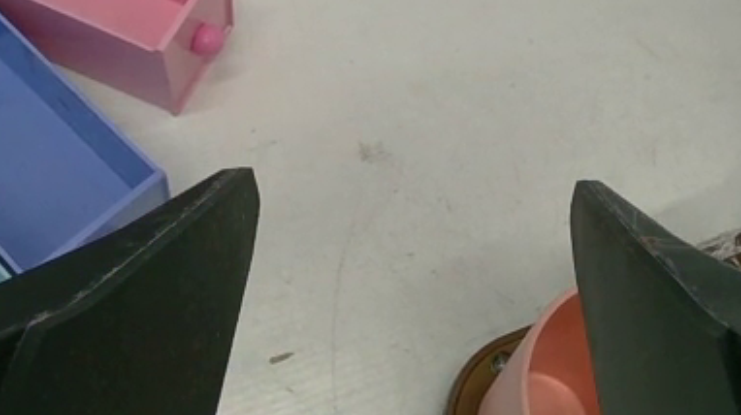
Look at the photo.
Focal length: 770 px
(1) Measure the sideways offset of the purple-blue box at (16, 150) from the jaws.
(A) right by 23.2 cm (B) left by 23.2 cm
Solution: (B)
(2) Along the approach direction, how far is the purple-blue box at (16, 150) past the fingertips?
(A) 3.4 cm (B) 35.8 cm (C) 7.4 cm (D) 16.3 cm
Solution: (D)
